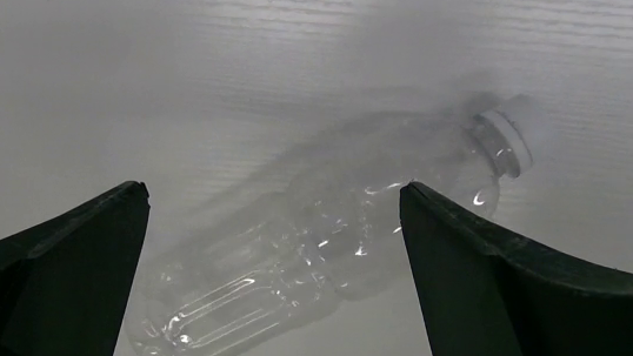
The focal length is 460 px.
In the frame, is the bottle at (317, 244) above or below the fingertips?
below
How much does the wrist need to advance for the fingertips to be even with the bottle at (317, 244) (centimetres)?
4
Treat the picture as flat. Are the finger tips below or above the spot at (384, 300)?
above
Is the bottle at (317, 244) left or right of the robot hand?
right
